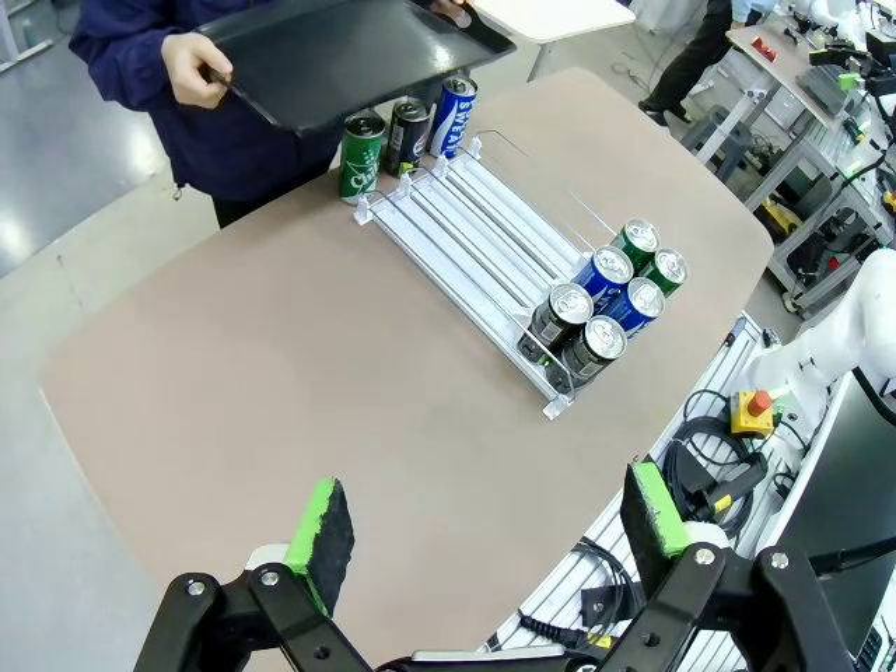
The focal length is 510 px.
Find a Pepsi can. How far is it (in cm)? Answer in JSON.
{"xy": [639, 304], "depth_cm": 54.7}
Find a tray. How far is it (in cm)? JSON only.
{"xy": [315, 62], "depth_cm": 53.7}
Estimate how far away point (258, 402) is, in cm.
54.4
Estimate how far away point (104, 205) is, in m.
1.558
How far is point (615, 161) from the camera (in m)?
0.874
